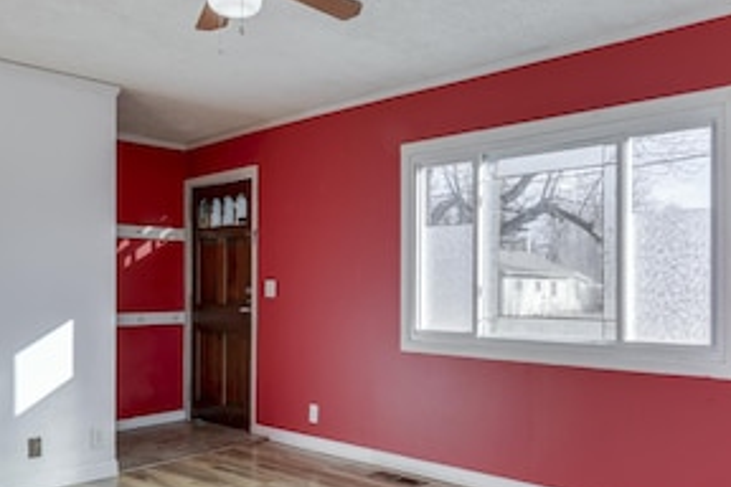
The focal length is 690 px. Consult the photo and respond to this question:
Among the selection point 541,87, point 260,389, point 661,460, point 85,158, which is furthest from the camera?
point 260,389

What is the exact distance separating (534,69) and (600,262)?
1.18m

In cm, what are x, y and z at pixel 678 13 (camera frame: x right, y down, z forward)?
(151, -109, 326)

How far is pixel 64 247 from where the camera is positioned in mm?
4472

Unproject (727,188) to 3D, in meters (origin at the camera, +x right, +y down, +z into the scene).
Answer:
(1.69, -0.25, 3.10)

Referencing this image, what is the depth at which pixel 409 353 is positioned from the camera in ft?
14.6

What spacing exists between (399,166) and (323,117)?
0.89 metres

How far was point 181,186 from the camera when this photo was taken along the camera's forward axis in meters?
6.50

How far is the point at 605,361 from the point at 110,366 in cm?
315

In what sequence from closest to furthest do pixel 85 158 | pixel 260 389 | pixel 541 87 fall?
pixel 541 87, pixel 85 158, pixel 260 389

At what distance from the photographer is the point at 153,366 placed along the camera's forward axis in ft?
20.2

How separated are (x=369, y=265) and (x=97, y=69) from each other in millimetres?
2063

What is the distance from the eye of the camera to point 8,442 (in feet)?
13.7

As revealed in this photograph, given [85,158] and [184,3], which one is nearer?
[184,3]

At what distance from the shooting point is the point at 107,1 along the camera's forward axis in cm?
336

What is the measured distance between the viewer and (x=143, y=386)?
19.9 ft

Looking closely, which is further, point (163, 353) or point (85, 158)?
point (163, 353)

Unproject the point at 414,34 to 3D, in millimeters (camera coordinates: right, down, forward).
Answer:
(276, -1077, 3667)

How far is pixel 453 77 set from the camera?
170 inches

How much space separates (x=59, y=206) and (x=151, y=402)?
2.31 metres

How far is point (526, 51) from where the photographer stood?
389 cm

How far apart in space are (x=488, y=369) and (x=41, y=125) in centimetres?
309

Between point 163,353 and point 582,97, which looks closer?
point 582,97
